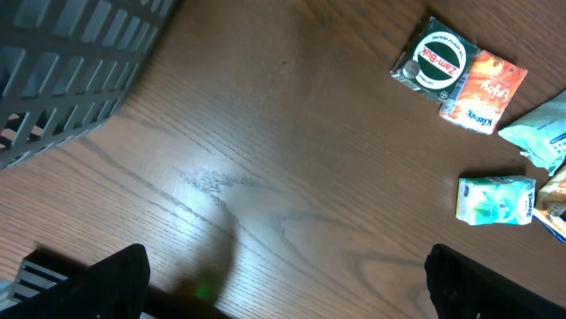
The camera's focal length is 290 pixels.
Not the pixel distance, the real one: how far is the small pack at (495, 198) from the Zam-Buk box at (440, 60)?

6.6 in.

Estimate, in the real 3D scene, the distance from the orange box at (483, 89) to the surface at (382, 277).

9.8 in.

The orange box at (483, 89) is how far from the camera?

11.4 in.

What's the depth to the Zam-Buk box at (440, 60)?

11.4 in.

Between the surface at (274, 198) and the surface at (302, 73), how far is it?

5.7 in.

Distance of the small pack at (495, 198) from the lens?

12.6 in.

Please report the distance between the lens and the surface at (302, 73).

12.2 in.

